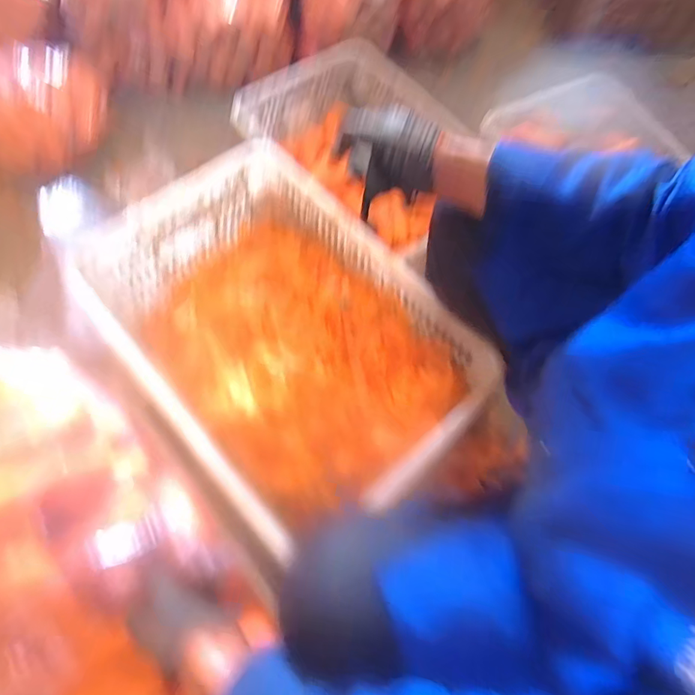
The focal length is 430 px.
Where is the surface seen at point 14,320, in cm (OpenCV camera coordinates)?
(-68.3, -5.5, 88.1)

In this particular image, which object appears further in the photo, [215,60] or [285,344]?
[215,60]

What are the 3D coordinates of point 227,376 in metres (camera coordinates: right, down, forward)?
(-0.194, 0.046, 0.694)

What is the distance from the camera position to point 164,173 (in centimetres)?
117.5

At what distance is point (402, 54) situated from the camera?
4.183 feet

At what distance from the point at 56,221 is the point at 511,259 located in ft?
2.228

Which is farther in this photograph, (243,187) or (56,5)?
(56,5)

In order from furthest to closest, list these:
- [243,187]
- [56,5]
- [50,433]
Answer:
1. [56,5]
2. [243,187]
3. [50,433]

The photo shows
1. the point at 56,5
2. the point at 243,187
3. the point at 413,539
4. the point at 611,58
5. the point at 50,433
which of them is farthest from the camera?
the point at 611,58

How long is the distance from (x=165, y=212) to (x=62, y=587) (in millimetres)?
557

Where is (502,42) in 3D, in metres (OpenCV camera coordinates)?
(0.469, -0.925, 1.304)

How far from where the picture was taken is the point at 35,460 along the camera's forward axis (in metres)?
0.474

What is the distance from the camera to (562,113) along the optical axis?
0.949 metres

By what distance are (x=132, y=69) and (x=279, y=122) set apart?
557 millimetres

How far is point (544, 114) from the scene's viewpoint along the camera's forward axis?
3.092 ft

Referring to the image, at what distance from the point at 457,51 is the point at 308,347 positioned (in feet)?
3.733

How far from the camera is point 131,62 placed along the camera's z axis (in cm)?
117.9

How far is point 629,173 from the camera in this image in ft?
1.375

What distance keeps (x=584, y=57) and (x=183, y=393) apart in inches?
63.23

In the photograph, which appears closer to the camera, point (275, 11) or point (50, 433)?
point (50, 433)

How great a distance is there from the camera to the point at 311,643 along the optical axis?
15.02 inches

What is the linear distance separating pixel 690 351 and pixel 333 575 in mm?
348

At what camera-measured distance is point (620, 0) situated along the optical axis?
4.064ft
